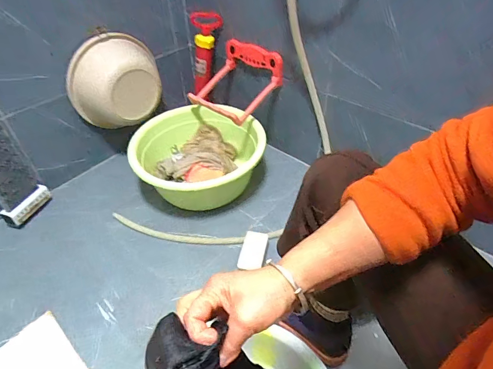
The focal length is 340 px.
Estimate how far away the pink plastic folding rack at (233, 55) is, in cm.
101.2
